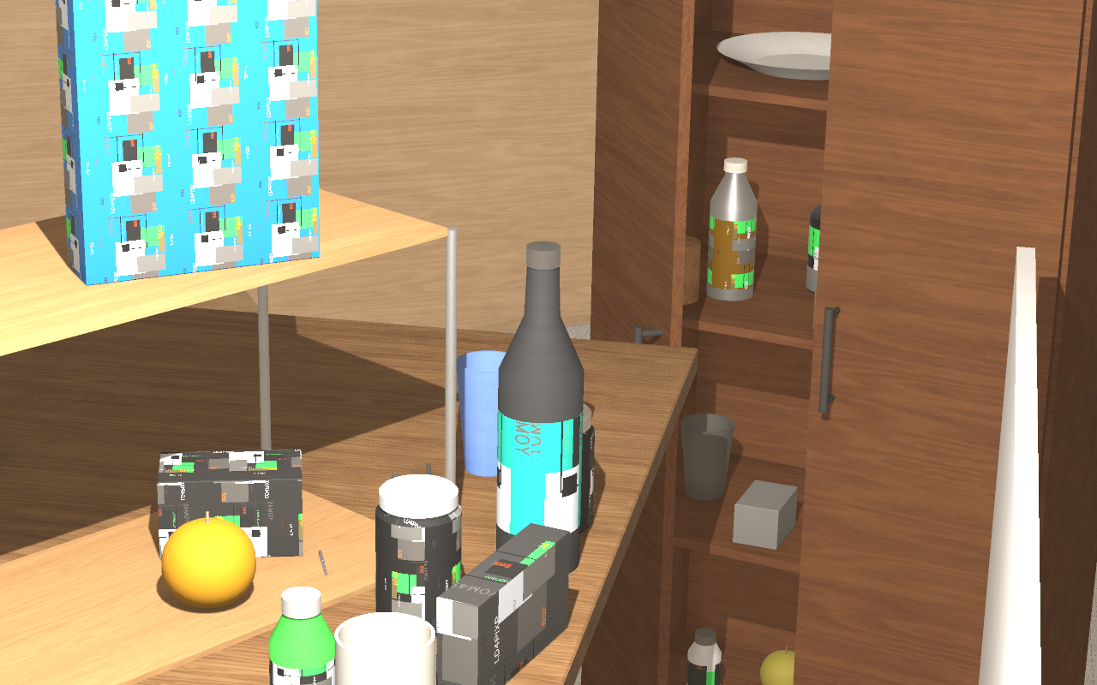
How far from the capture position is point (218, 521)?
203.1 cm

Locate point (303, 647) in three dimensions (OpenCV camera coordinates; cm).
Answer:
(-18.5, 23.1, 178.5)

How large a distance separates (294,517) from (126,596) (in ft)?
0.55

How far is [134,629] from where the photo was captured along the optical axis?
6.555 feet

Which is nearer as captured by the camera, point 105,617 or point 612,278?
point 105,617

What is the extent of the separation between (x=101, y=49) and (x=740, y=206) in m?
1.37

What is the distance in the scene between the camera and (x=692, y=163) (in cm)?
326.3

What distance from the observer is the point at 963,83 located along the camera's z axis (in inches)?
108.44

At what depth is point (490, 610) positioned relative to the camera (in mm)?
1879

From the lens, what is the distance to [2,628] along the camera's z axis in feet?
6.54

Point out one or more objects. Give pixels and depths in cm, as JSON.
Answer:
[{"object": "box", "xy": [236, 495], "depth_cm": 211.9}]

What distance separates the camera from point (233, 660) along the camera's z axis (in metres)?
1.96

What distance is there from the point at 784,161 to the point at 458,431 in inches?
37.59

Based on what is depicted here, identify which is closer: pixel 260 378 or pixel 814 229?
pixel 260 378

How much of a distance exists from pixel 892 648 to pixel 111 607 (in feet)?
4.20

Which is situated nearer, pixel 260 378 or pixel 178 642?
pixel 178 642

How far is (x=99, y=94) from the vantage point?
6.044ft

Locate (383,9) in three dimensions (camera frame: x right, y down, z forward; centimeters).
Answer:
(-32.1, -64.7, 459.6)
